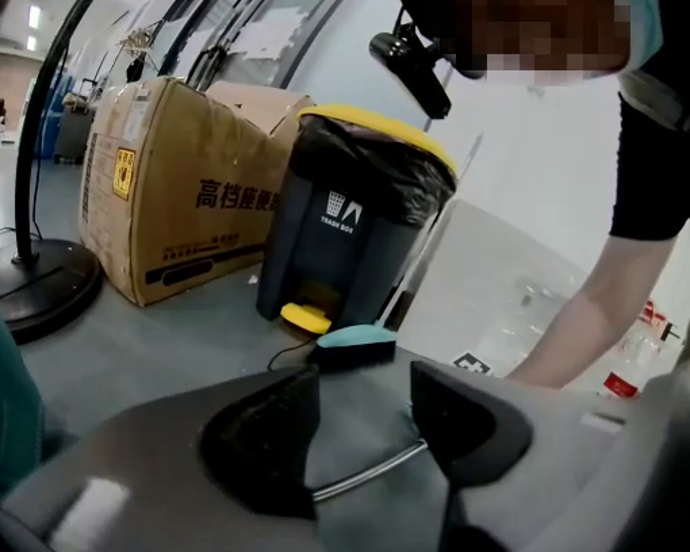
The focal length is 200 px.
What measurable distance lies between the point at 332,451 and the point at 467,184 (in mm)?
878

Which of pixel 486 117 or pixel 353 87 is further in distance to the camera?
pixel 353 87

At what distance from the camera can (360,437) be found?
0.33m

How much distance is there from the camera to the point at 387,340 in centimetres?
52.9

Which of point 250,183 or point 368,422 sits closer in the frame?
point 368,422

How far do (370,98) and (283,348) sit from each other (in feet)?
4.29

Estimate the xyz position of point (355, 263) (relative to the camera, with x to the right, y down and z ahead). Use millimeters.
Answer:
(23, -29, 457)

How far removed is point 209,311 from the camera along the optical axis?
48.9 cm

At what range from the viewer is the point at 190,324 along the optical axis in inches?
16.68

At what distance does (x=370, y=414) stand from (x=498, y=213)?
80.7 centimetres

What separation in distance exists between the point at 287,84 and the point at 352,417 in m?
1.62

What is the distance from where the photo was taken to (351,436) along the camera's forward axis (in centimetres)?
32.5

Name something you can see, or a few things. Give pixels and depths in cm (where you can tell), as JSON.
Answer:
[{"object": "cardboard box", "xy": [179, 187]}, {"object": "dark bin", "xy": [341, 229], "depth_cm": 44.0}]

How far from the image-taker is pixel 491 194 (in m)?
0.63

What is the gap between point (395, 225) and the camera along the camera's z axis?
400mm

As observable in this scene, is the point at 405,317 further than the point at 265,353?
Yes

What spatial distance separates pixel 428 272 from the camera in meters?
0.57

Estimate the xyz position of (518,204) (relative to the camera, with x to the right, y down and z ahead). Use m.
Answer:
(0.683, -0.279, 0.614)
